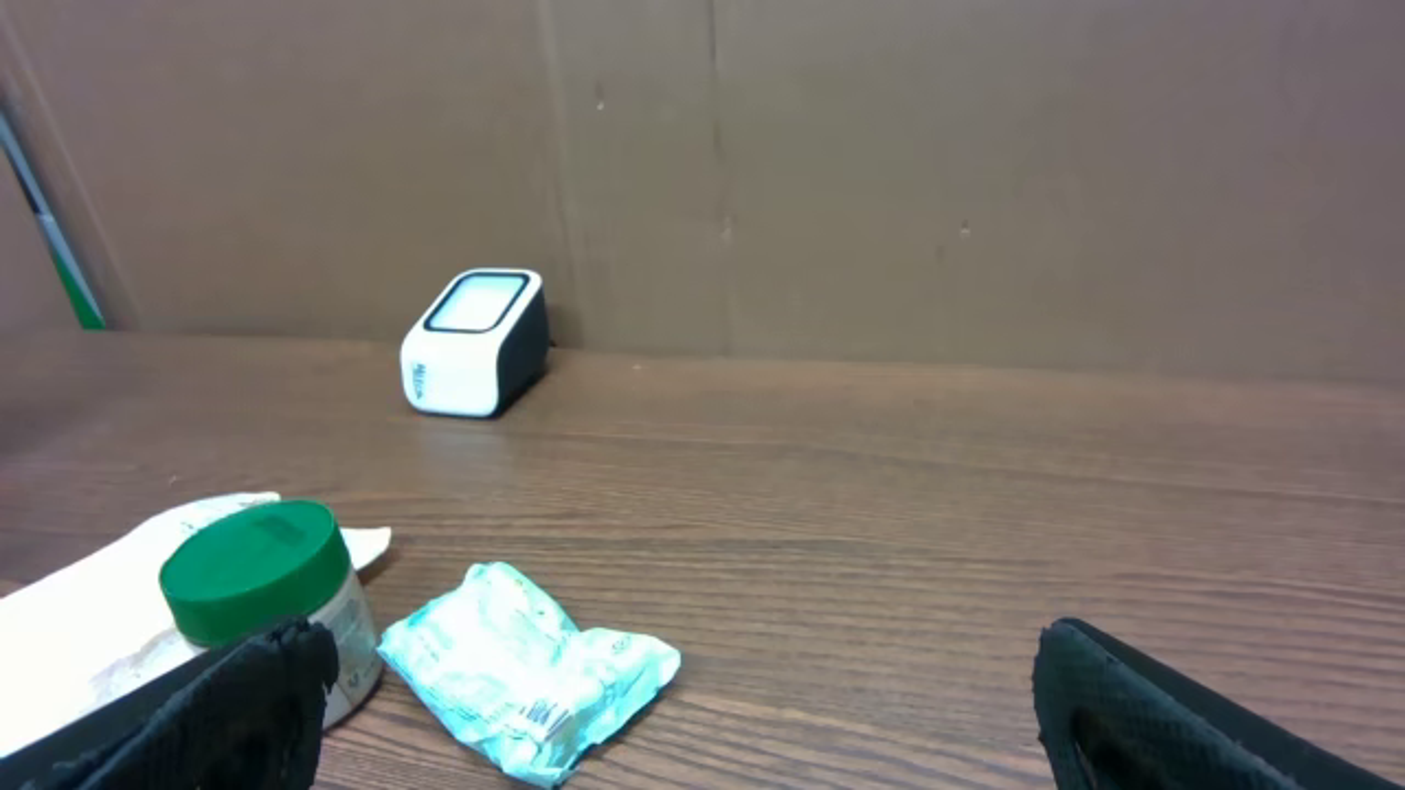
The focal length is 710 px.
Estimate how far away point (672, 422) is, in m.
0.547
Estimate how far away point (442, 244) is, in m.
0.695
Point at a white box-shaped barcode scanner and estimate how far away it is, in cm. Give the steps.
Position in the image: (475, 343)
Edges: (402, 343), (549, 343)
Span in the image = 549 - 402 = 147 px
Real span ~ 12.1 cm
Depth = focal length * real span / span in the image = 710 * 12.1 / 147 = 58.4 cm
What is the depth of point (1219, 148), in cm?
49.0
